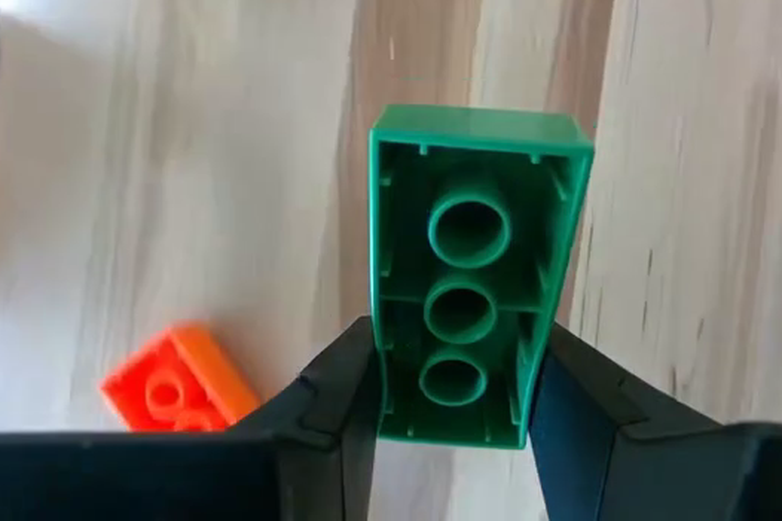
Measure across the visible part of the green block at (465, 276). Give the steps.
True size ≈ 3.1 cm
Opposite edges: (370, 270), (562, 283)
Size in pixels = √((562 - 370)² + (283 - 270)²) = 192 px
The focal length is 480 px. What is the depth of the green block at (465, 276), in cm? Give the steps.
Depth = focal length × true size / size in pixels = 480 × 3.1 / 192 = 7.8 cm
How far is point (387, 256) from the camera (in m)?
0.085
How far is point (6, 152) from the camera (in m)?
0.181
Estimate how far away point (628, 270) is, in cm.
16.1
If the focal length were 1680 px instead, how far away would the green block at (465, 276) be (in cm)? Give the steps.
Depth = focal length × true size / size in pixels = 1680 × 3.1 / 192 = 27.1 cm
